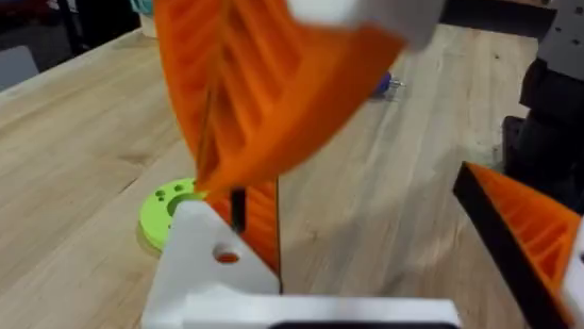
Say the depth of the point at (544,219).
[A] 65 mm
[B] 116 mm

B

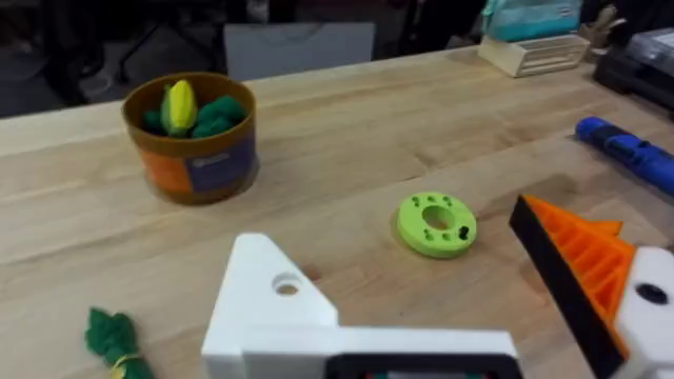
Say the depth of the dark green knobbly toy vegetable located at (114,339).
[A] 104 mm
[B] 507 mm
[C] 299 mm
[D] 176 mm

C

